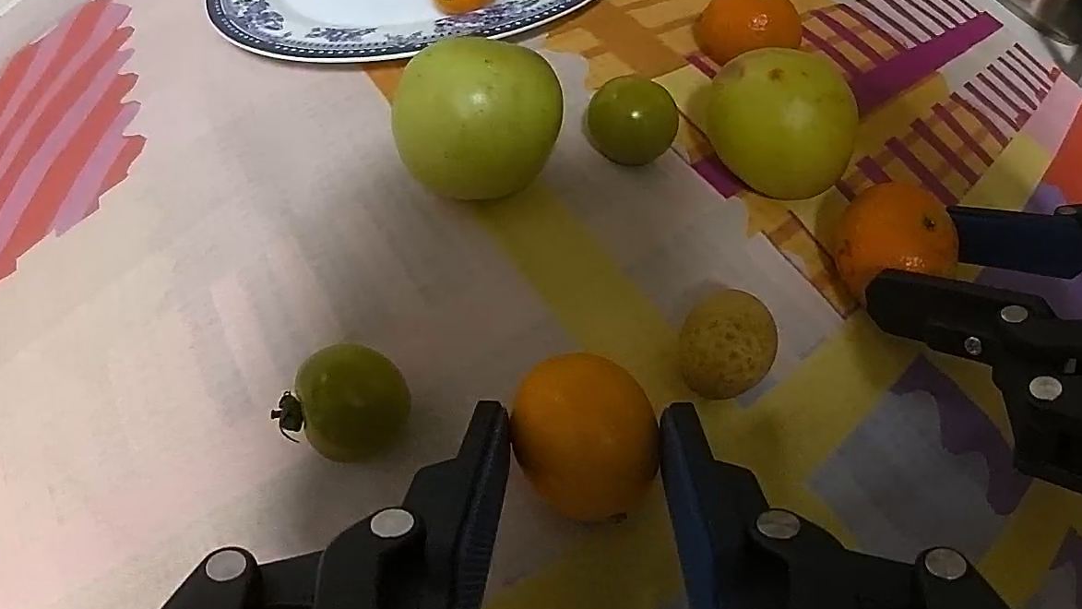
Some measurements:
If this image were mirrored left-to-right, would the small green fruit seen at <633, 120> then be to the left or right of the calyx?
left
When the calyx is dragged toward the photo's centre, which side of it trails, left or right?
left
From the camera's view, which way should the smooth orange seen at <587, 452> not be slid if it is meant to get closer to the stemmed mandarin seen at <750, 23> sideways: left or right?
left
